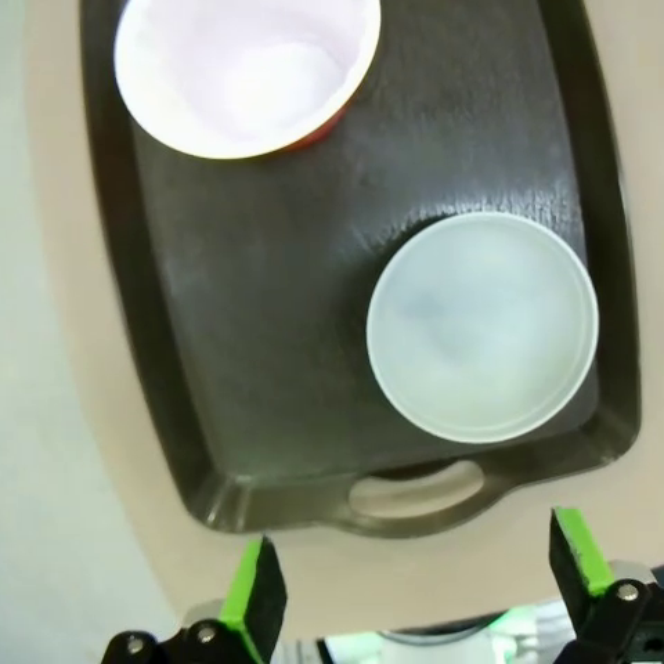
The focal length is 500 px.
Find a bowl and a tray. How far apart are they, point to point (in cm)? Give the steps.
Bowl: pixel (483, 324), depth: about 26.7 cm
Tray: pixel (255, 305), depth: about 27.4 cm
Difference across the image: about 12.6 cm
Depth difference = 27.4 - 26.7 = 0.7 cm
Distance = sqrt(difference across the image^2 + depth difference^2) = sqrt(12.6^2 + 0.7^2) = 12.6 cm
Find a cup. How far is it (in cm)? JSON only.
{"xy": [246, 68], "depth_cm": 22.9}
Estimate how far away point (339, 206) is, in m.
0.262
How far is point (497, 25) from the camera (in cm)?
24.2
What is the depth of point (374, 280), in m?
0.275
